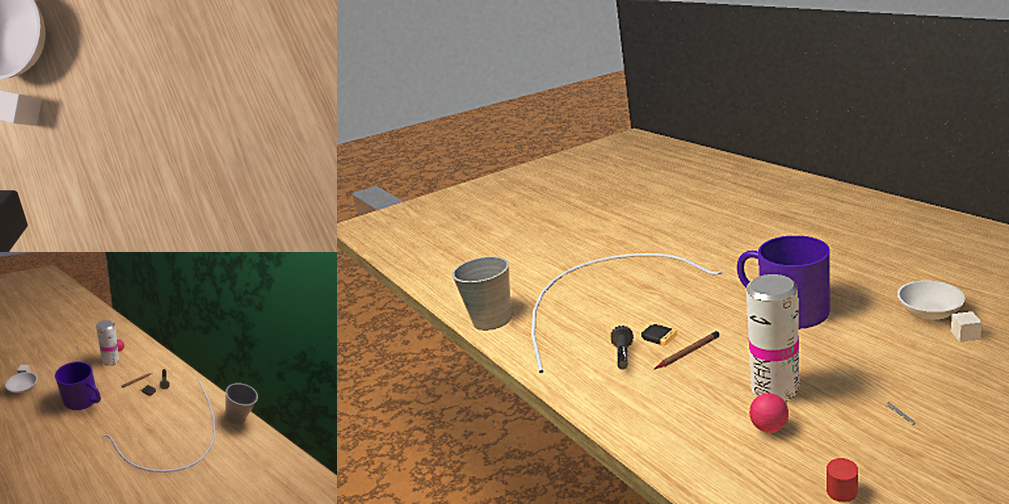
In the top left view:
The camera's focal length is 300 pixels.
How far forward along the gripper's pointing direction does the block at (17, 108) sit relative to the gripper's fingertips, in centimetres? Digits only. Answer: 16.4
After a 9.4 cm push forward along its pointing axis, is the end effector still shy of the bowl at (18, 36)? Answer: Yep
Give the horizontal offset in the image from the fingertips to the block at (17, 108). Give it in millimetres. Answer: 146 to the left
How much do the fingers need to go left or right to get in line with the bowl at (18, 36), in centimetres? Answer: 16.0 to the left
